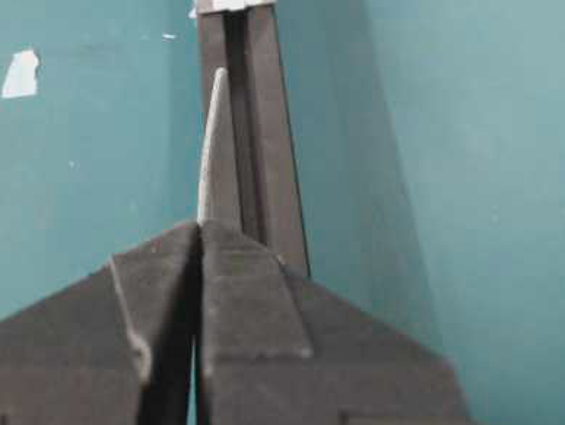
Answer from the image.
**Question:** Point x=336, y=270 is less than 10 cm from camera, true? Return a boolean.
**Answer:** false

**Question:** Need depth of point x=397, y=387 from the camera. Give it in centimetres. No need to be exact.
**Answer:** 8 cm

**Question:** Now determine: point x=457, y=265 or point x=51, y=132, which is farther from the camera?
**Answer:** point x=51, y=132

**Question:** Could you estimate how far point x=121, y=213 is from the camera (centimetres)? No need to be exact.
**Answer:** 25 cm

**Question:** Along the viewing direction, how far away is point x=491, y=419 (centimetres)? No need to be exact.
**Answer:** 21 cm

